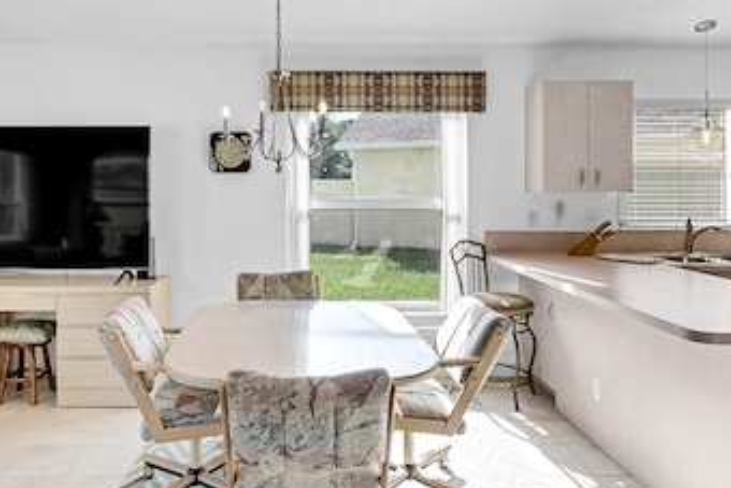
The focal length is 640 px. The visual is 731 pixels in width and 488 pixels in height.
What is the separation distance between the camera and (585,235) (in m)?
4.56

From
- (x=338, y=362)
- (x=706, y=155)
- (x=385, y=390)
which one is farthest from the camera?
(x=706, y=155)

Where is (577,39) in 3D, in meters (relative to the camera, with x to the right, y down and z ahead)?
(1.41, -1.38, 4.31)

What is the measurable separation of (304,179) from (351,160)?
1.20 feet

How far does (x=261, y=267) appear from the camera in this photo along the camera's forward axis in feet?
14.3

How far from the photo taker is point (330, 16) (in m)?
3.78

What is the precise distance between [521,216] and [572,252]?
0.41 metres

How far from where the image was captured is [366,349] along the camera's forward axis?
2.43m

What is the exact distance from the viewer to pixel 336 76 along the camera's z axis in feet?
13.6

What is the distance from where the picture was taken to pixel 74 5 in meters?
3.55

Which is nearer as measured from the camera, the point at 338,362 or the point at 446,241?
the point at 338,362

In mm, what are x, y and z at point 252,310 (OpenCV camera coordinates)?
(-540, 305, 3007)

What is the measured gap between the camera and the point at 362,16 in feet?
12.4

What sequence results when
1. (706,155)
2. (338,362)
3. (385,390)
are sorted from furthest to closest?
(706,155) → (338,362) → (385,390)

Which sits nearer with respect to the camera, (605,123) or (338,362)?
(338,362)

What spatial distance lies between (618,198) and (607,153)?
0.56m

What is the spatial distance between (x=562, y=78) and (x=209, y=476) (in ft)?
11.1

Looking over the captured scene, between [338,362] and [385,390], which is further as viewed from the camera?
[338,362]

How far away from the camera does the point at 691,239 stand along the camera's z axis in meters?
4.35

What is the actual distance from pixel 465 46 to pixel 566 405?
7.71ft

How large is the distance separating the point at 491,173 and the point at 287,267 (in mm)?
1555

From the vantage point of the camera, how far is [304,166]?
4.38m

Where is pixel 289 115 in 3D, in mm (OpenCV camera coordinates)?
(-518, -869, 4168)
